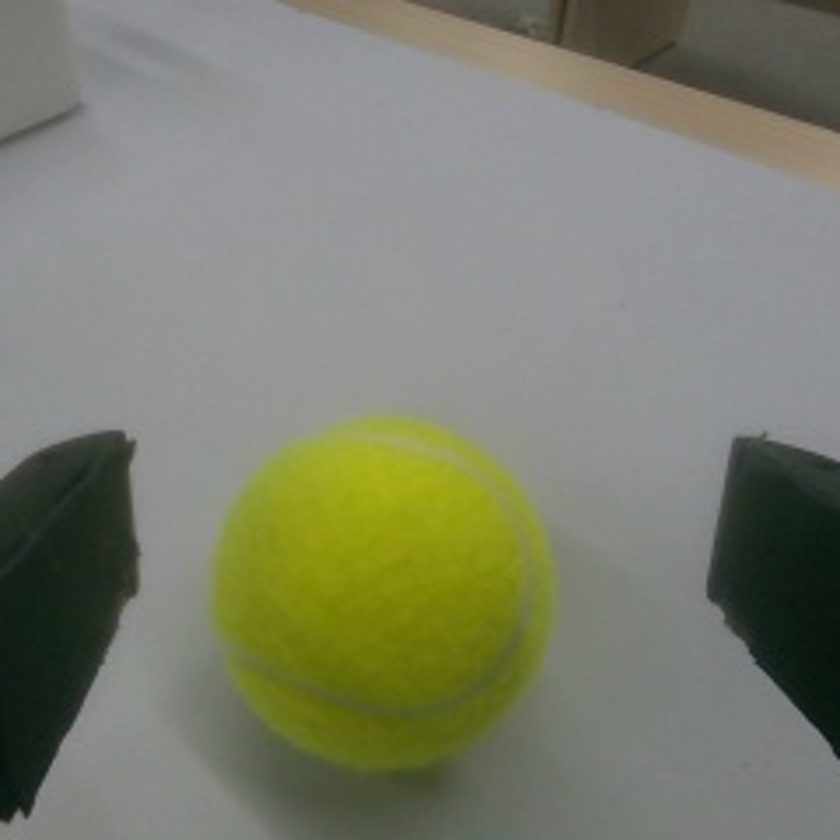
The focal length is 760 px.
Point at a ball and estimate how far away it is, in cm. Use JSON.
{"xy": [383, 586], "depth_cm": 12.7}
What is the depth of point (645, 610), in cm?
19.0
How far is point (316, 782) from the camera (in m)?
0.163
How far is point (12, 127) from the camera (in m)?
0.347
